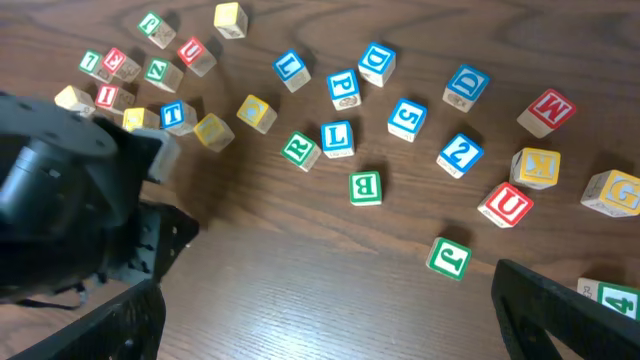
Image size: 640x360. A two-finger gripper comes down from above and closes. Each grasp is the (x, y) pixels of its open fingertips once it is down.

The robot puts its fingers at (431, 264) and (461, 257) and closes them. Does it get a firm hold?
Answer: No

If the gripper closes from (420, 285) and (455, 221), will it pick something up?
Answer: Yes

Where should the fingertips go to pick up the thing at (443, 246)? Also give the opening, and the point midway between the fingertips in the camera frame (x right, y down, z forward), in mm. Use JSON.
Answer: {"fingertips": [[418, 245], [473, 268]], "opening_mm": 54, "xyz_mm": [126, 77, 315]}

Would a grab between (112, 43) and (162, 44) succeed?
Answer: No

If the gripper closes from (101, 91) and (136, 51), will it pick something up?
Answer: Yes

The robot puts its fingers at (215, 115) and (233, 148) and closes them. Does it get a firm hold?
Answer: Yes

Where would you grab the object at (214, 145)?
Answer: [[203, 149], [236, 120]]

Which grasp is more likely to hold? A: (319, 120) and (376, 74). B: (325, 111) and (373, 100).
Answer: B

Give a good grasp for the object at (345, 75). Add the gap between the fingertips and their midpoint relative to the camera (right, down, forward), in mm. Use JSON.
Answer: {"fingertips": [[322, 105], [372, 89]], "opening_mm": 60, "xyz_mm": [34, -91, 369]}

